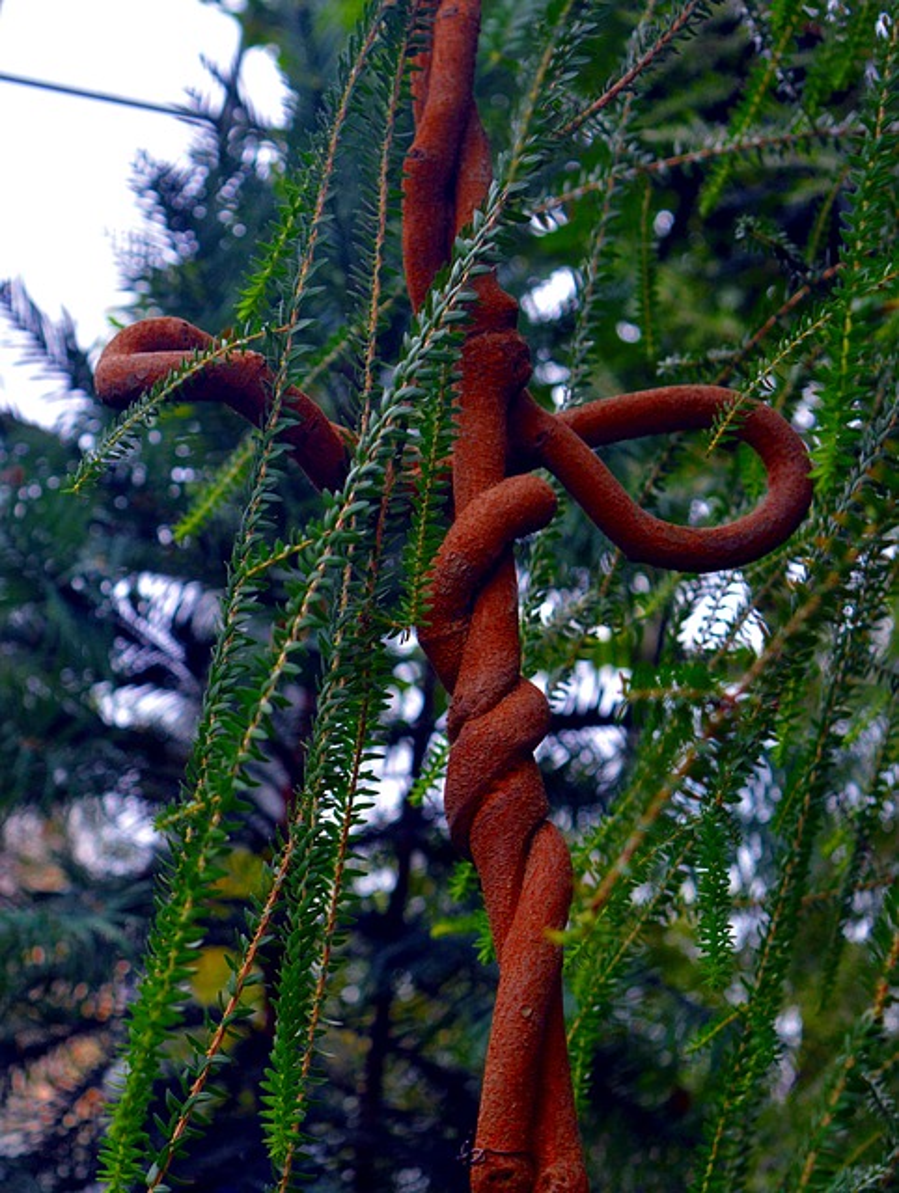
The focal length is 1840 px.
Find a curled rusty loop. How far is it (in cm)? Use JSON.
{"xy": [219, 384], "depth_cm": 83.0}
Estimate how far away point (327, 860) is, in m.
0.793
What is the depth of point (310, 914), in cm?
78.4
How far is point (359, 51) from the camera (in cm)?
89.3
